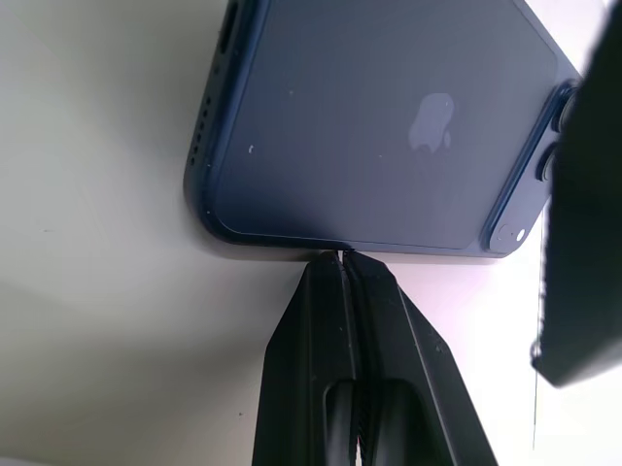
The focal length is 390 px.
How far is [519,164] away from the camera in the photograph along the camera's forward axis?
13.6cm

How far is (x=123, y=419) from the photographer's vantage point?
75mm

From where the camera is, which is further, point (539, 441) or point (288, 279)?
point (539, 441)

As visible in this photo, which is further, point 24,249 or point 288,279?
point 288,279

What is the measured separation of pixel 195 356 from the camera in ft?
0.27

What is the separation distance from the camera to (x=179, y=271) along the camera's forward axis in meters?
0.08

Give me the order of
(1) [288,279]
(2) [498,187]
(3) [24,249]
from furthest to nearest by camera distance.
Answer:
(2) [498,187], (1) [288,279], (3) [24,249]

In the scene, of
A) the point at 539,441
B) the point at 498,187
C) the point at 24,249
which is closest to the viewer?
the point at 24,249

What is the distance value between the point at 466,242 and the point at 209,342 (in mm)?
92

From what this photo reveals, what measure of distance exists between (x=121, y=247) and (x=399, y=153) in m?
0.07

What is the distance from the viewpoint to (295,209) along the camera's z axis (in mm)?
82

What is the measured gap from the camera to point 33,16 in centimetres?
6.4

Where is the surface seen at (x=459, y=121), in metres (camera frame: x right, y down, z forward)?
(0.043, -0.031, 0.106)

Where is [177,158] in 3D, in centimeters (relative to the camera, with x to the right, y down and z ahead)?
(-2.7, -1.6, 8.0)

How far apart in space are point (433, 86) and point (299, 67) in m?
0.04

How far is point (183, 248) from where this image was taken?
81 millimetres

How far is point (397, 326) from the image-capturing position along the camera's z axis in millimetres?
64

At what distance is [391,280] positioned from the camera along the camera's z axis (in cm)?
7.5

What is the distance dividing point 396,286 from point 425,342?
1.2cm

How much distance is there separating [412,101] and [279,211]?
0.04 m

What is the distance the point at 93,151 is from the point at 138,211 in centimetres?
1.3

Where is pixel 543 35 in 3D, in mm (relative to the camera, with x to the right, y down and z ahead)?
(74, -61, 117)

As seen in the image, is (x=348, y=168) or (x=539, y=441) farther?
(x=539, y=441)
